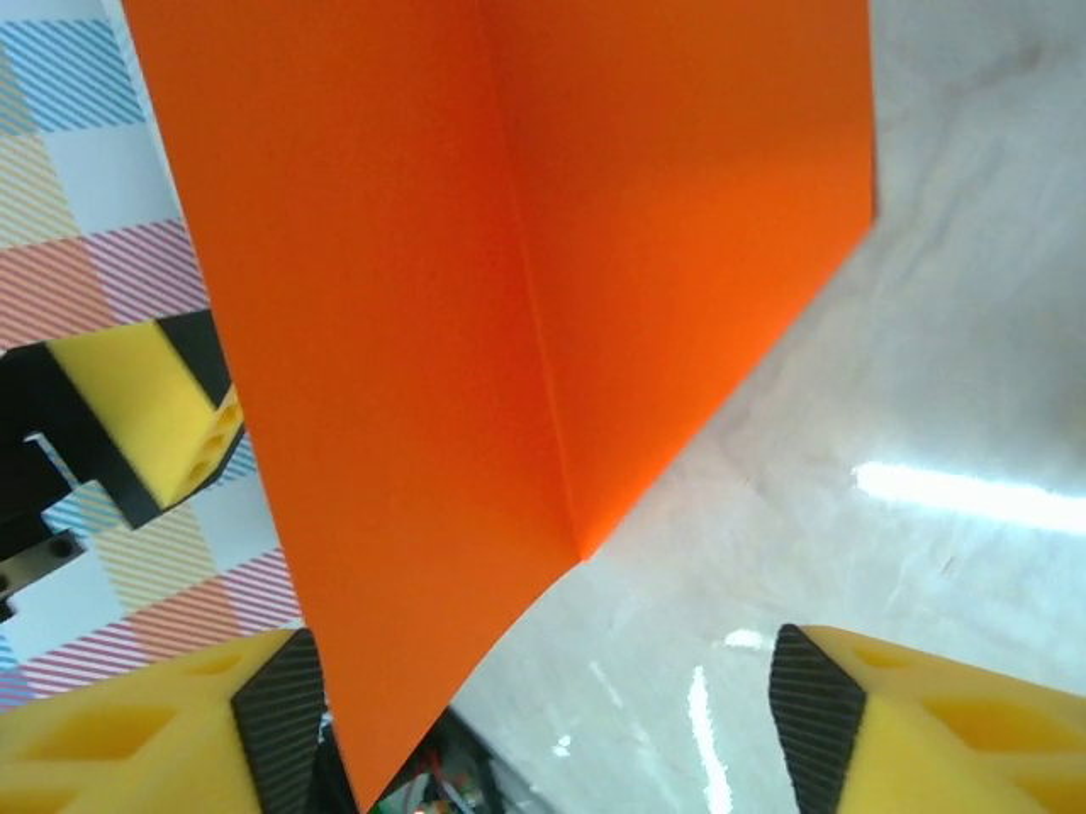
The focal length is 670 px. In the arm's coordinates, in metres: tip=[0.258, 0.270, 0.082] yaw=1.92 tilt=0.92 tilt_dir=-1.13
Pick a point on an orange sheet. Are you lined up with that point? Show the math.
Orange sheet: at (503, 233)
Where the gripper would land if lowered straight down: (834, 472)
Error right in the picture ≈ -0.088 m
Error up in the picture ≈ 0.031 m
Picture right, in the arm's axes = (cos(yaw), sin(yaw)) = (cos(1.92), sin(1.92)) = (-0.342, 0.940)
Picture up, in the arm's axes = (-sin(yaw), cos(yaw)) = (-0.940, -0.342)
Move = error right × picture right + error up × picture up = -0.088 × (-0.342, 0.940) + 0.031 × (-0.940, -0.342) = (0.001, -0.093) m
New position = tip + move = (0.258, 0.270) + (0.001, -0.093) = (0.259, 0.177) m
Length of the move = √(0.001² + (-0.093)²) = 0.093 m
Lined up (within 0.02 m)? 0.093 ≥ 0.02, so no
